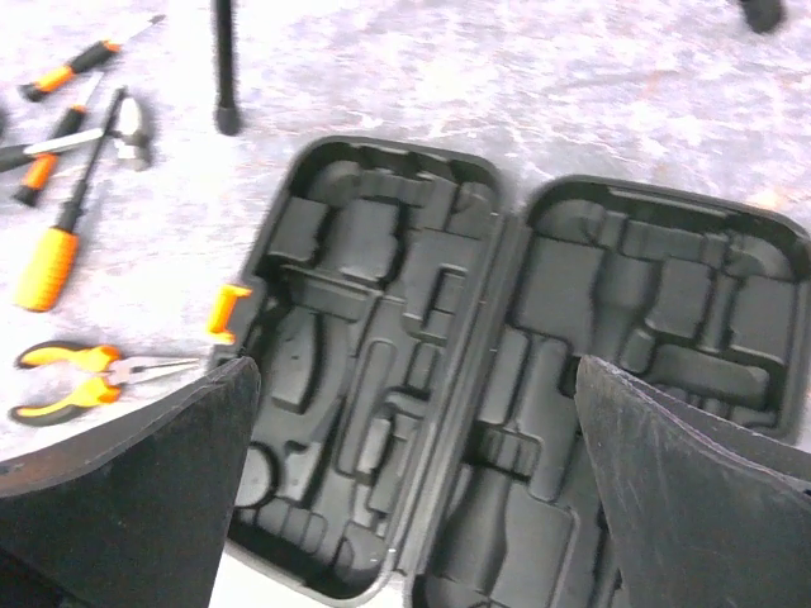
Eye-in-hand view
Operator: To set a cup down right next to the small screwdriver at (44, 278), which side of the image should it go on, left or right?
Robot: left
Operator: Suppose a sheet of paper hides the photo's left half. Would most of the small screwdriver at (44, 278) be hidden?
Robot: yes
